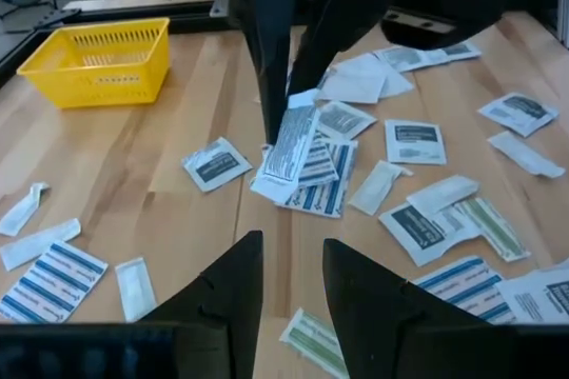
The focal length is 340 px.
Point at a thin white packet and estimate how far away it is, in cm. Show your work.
Location: (14, 221)
Endpoints: (2, 234), (46, 183)
Size in pixels = sqrt((46 - 2)**2 + (234 - 183)**2) = 67 px
True size ~ 5.7 cm
Depth = focal length * true size / size in pixels = 340 * 5.7 / 67 = 28.9 cm
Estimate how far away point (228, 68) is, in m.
0.436
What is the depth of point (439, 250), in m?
0.239
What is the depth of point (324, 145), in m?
0.322
